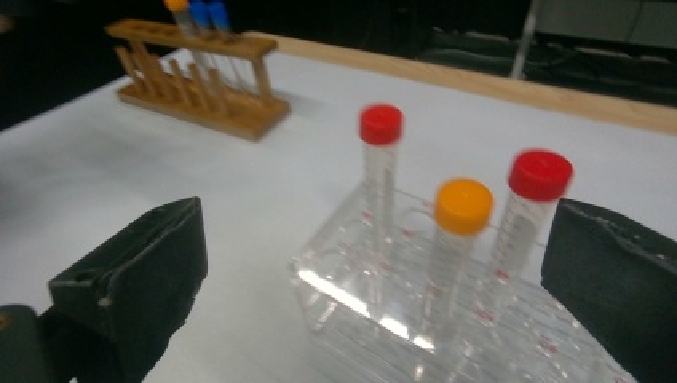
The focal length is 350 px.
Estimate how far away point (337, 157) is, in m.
0.34
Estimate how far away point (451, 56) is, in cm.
185.2
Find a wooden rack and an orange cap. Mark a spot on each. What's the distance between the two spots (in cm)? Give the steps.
Wooden rack: pixel (222, 112), depth ≈ 37.8 cm
Orange cap: pixel (463, 203), depth ≈ 12.5 cm
Difference in the image plane ≈ 19.4 cm
Depth difference = 37.8 − 12.5 = 25.3 cm
Total distance = √(difference in the image plane² + depth difference²) = √(19.4² + 25.3²) = 31.9 cm
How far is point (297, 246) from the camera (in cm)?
26.9
